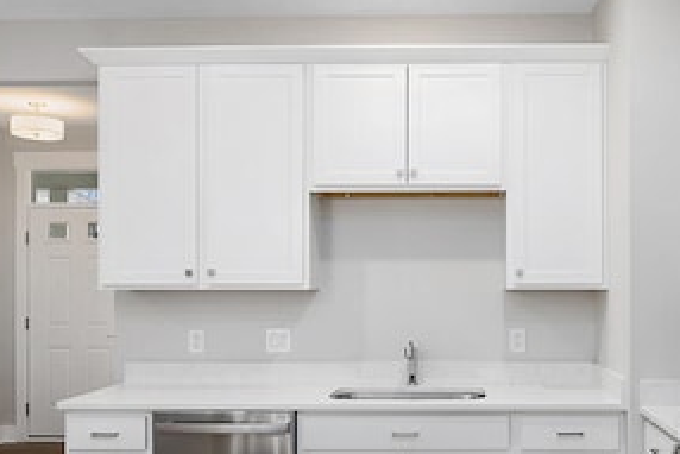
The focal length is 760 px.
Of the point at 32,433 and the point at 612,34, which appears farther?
the point at 32,433

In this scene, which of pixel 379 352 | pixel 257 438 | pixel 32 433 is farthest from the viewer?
pixel 32 433

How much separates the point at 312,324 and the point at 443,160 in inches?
42.1

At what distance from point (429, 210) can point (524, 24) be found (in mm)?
1039

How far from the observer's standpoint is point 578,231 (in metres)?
3.34

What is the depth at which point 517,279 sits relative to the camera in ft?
11.1

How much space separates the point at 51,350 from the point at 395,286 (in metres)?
4.18

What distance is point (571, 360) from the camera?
3.61m

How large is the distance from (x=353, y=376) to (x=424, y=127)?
128 cm

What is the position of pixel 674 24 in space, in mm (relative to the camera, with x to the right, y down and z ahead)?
(1368, -821, 3014)

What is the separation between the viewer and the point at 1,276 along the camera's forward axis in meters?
6.82

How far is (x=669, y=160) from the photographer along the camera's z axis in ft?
9.76

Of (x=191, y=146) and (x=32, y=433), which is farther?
(x=32, y=433)

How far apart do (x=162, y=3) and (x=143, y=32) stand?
0.81 feet

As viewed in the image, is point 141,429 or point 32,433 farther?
point 32,433

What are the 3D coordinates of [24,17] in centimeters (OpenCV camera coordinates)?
(-156, -104, 415)

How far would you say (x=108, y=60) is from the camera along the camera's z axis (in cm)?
374

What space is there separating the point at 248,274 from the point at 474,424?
1252mm

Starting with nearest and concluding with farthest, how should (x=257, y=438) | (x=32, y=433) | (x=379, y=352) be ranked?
(x=257, y=438)
(x=379, y=352)
(x=32, y=433)

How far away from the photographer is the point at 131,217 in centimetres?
366

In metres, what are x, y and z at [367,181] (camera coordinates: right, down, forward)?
(0.14, -0.20, 3.52)

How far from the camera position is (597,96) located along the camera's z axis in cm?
339

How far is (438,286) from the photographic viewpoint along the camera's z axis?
376 cm
